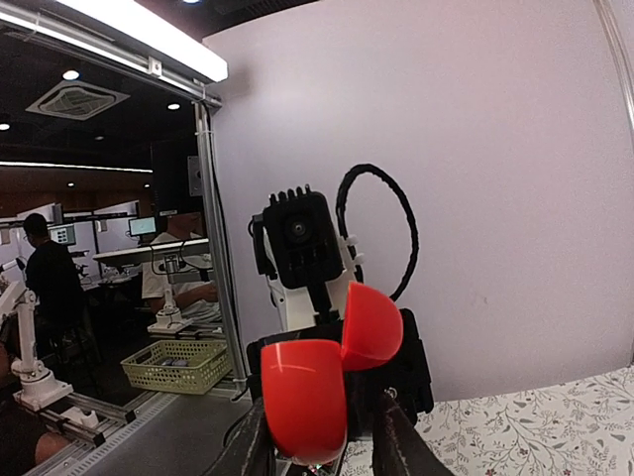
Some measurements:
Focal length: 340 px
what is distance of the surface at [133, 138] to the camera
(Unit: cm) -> Maybe 439.6 centimeters.
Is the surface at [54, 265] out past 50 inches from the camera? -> yep
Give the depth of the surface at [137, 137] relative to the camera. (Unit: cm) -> That's 436.9 centimeters.
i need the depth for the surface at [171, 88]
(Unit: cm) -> It's roughly 59.8 centimeters from the lens.
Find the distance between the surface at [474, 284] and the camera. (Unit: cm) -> Around 65.8 centimeters.
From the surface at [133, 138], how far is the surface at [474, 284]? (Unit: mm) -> Close to 5096 millimeters.
